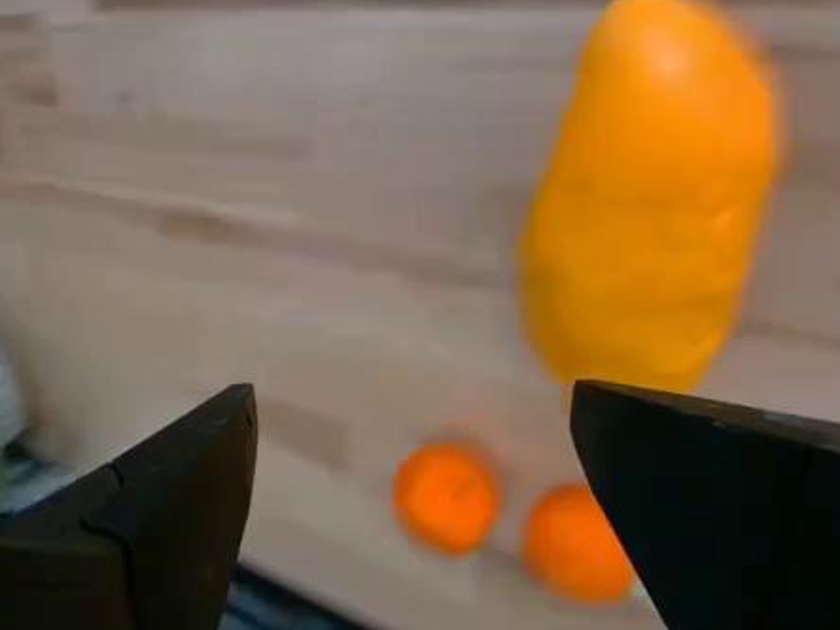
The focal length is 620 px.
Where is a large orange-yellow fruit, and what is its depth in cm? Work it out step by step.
Location: (647, 205)
Edge pixels: (550, 167), (758, 223)
Size in pixels = √((758 − 550)² + (223 − 167)²) = 215 px
Actual size ≈ 5.1 cm
Distance from the camera = focal length × actual size / size in pixels = 620 × 5.1 / 215 = 14.7 cm
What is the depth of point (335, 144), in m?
0.241
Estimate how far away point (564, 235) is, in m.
0.157
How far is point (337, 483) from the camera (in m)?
0.314
